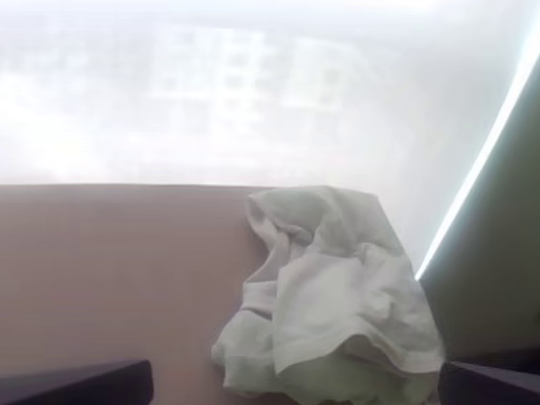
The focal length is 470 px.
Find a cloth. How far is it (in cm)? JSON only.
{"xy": [327, 338], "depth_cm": 33.8}
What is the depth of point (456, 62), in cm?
66.2
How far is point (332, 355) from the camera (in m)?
0.35
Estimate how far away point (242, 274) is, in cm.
47.5
